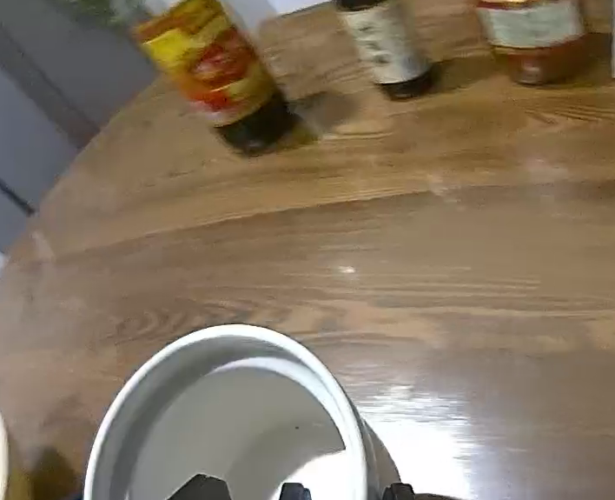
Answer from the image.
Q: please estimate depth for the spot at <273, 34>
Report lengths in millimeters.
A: Approx. 559 millimeters
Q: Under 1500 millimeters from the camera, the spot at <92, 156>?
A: Yes
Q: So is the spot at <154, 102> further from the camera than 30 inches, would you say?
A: No
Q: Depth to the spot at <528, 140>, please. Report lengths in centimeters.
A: Approx. 29.3 centimeters
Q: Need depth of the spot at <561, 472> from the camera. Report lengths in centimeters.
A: Approx. 17.6 centimeters
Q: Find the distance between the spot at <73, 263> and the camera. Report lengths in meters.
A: Approx. 0.455 meters
